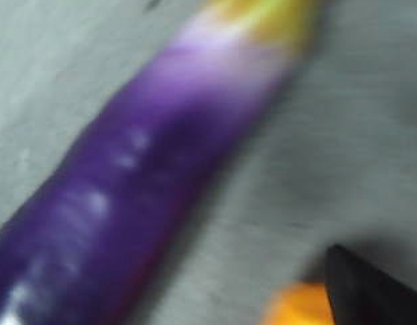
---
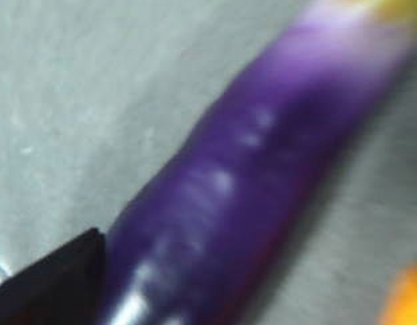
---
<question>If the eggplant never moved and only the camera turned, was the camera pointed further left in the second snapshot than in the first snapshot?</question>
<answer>yes</answer>
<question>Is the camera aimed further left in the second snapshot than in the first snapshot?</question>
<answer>yes</answer>
